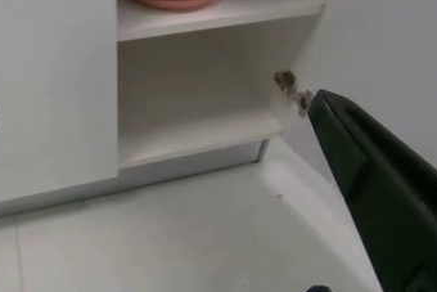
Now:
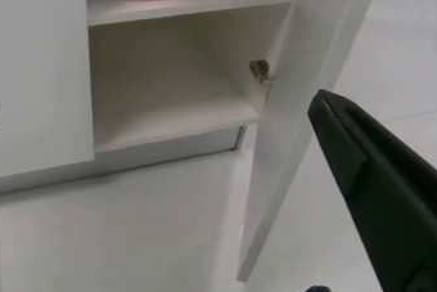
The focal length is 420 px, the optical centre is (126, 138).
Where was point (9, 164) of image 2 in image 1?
[30, 183]
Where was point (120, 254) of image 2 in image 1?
[146, 274]
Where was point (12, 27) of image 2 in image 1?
[39, 45]
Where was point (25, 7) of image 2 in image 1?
[53, 23]
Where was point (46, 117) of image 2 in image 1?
[71, 135]
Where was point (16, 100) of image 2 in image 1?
[40, 119]
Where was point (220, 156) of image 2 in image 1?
[241, 169]
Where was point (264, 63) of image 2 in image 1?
[289, 74]
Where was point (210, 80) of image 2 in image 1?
[231, 91]
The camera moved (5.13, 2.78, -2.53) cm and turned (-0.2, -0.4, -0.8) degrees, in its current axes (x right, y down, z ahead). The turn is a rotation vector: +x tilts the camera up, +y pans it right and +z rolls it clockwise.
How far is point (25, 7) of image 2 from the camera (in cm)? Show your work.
Same point in image 1: (53, 23)
Lens distortion: small
Without the rotation = (53, 23) rotated by (0.2, 0.4, 0.8) degrees = (58, 21)
Shift in x = 58 − 25 = 33 px
Pixels from centre = 58 − 126 = -68 px
Depth = (focal length × move right − pixels from centre × move ahead) / shift = (420 × 5.13 − (-68) × (-2.53)) / 33 = (2154.6 − 172.04) / 33 = 1982.56 / 33 = 60.1 cm
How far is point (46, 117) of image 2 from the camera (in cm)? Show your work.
Same point in image 1: (71, 135)
Lens distortion: small
Without the rotation = (71, 135) rotated by (0.2, 0.4, 0.8) degrees = (74, 133)
Shift in x = 74 − 46 = 28 px
Pixels from centre = 74 − 126 = -52 px
Depth = (focal length × move right − pixels from centre × move ahead) / shift = (420 × 5.13 − (-52) × (-2.53)) / 28 = (2154.6 − 131.56) / 28 = 2023.04 / 28 = 72.3 cm
